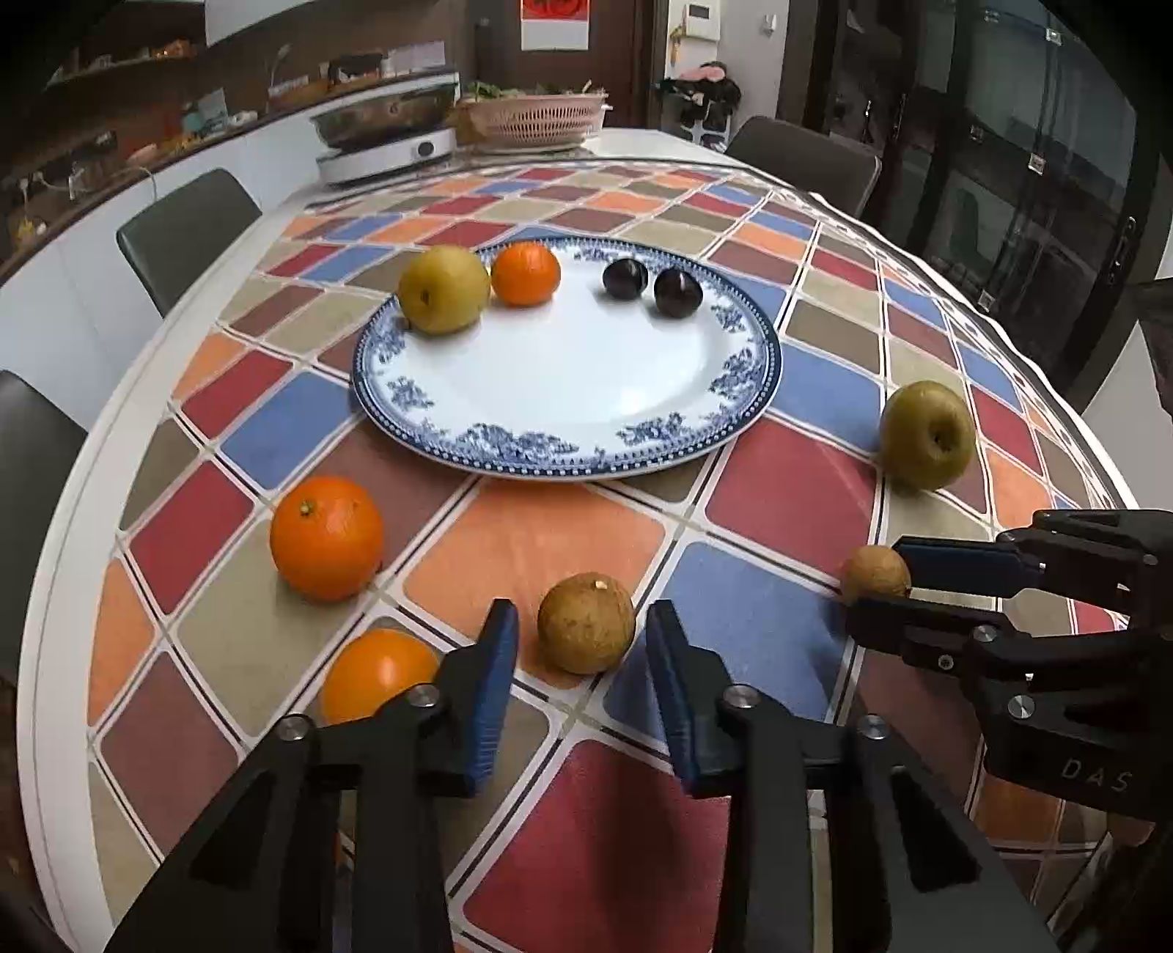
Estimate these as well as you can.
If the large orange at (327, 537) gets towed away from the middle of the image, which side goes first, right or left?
left

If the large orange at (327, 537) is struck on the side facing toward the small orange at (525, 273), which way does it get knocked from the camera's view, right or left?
left

